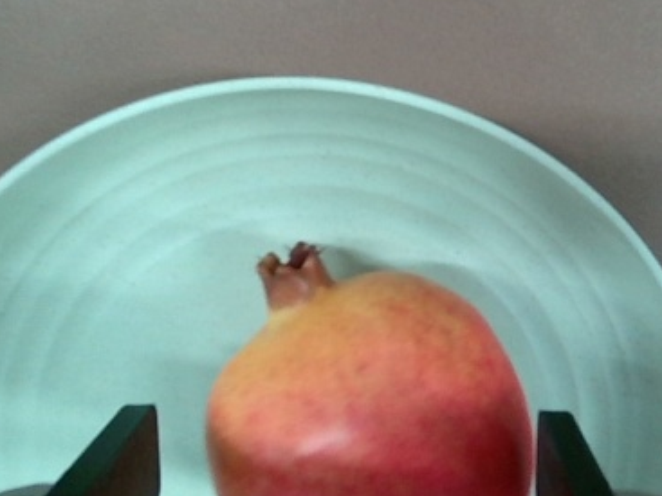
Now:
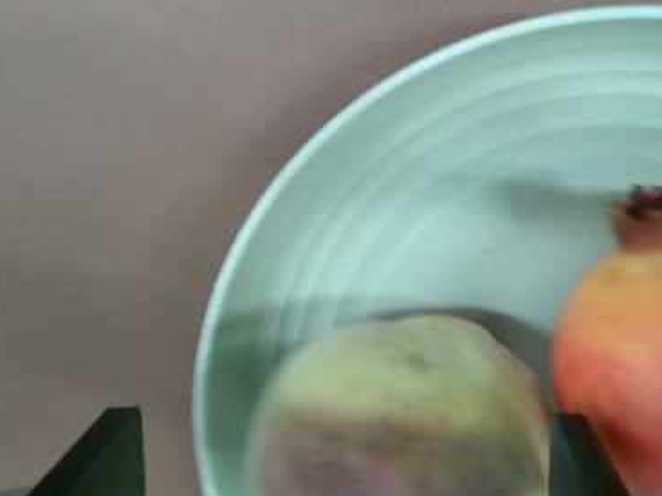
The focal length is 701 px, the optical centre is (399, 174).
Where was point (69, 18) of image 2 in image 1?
out of view
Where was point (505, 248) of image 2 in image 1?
[219, 297]
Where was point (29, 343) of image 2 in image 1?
out of view
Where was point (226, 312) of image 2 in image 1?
out of view
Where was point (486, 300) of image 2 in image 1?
[200, 347]
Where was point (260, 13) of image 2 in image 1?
out of view
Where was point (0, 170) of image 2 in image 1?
out of view
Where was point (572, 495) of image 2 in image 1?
on the gripper
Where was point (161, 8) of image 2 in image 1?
out of view
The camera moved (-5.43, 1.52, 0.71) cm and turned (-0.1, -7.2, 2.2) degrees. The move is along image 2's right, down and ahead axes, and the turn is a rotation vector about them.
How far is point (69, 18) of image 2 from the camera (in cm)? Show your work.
Match in image 1: out of view, so can't triangulate
Depth by eye: about 20.0 cm
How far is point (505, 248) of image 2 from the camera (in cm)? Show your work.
Match in image 1: (219, 297)
Lens distortion: small
With the camera's turn undone = (219, 297) rotated by (0.1, 7.2, -2.2) degrees = (315, 298)
Parallax in x = 315 - 505 = -190 px
Pixels from centre = 315 - 399 = -84 px
Depth = (focal length * move right - pixels from centre * move ahead) / parallax = (701 * (-5.43) - (-84) * 0.71) / (-190) = (-3806.43 - (-59.64)) / (-190) = -3746.79 / (-190) = 19.7 cm
